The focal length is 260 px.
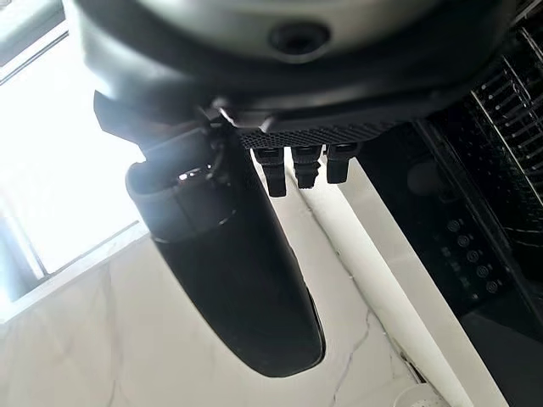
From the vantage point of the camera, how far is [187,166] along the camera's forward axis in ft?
0.222

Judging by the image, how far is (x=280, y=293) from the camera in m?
0.082

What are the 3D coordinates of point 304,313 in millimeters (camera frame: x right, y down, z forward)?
(12, 35, 88)

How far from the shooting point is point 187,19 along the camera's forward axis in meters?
0.045

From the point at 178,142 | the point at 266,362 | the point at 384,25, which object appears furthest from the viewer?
the point at 266,362

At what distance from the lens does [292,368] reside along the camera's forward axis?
101 mm

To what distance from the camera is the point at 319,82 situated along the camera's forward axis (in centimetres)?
5.2

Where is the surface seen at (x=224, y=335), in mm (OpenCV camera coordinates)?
(-16, 44, 92)

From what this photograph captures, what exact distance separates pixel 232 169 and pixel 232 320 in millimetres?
49

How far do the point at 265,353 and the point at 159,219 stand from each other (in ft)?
0.193

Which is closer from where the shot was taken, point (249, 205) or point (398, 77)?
point (398, 77)

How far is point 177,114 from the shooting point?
0.200ft

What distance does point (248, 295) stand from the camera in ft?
0.261

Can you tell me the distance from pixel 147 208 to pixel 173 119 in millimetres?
25

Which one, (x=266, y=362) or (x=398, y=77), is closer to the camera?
(x=398, y=77)

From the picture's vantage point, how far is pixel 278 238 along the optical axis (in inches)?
3.24

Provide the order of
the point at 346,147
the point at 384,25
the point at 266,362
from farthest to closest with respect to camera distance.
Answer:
1. the point at 346,147
2. the point at 266,362
3. the point at 384,25

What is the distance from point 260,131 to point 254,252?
3.6cm

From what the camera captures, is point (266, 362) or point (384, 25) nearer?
point (384, 25)

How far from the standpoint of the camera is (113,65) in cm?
5.4

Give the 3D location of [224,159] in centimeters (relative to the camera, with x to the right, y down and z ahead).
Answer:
(-1.2, -1.4, 6.7)

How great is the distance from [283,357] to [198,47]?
0.313ft
